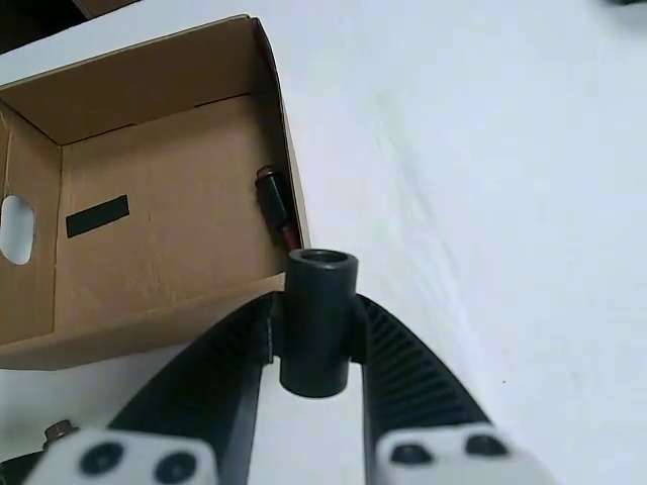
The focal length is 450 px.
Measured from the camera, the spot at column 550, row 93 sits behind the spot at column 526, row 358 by 5.1 centimeters.
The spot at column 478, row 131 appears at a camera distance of 29.6 centimeters.
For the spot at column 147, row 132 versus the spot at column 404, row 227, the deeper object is the spot at column 147, row 132.
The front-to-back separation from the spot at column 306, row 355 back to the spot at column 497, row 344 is 12.0 centimeters.
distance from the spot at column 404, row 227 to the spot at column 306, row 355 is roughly 16.6 centimeters
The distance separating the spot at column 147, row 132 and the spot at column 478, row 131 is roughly 23.7 centimeters.
